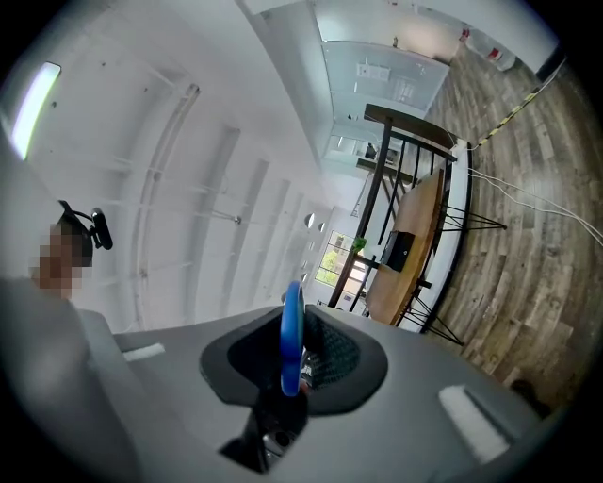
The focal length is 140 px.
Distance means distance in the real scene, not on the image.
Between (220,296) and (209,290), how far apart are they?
0.668 meters

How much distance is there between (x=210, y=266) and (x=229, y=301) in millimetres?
1747

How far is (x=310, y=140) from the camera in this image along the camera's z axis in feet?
7.936

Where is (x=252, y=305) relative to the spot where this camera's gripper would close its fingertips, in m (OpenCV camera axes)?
(-2.054, 2.857, 5.744)

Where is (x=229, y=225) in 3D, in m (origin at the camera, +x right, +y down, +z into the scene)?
(-1.818, -0.354, 3.542)

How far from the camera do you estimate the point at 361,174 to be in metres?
3.724

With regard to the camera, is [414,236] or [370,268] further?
[370,268]

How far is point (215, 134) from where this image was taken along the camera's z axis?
217.3 cm

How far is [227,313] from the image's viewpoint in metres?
4.507

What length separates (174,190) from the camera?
1.932 meters

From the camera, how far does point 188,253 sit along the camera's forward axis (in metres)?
2.665

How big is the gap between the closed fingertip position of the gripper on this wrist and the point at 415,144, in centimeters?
208.8

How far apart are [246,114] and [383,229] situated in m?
2.751

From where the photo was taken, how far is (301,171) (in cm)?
396.9

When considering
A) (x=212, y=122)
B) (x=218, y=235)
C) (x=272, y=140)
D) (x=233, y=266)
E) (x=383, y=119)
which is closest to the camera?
(x=383, y=119)

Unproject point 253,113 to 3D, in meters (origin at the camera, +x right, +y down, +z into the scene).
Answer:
(-0.739, -2.078, 1.860)

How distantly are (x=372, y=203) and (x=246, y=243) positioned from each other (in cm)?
395.9

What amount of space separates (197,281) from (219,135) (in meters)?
3.194

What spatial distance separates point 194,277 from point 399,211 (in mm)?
3916

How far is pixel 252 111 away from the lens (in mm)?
1814

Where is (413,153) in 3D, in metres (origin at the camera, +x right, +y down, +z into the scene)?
(3.032, -2.281, 2.851)

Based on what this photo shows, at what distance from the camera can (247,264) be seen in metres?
4.838

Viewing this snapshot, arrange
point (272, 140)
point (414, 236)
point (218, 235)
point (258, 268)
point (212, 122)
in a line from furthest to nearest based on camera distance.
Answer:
point (258, 268) → point (218, 235) → point (272, 140) → point (212, 122) → point (414, 236)

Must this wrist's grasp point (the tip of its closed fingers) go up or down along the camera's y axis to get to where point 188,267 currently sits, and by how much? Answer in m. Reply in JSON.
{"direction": "down", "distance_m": 0.582}

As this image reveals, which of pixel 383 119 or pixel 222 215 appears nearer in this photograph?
pixel 383 119

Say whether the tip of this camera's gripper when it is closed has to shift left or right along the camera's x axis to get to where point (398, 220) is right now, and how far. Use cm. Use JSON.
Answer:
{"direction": "right", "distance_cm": 89.5}
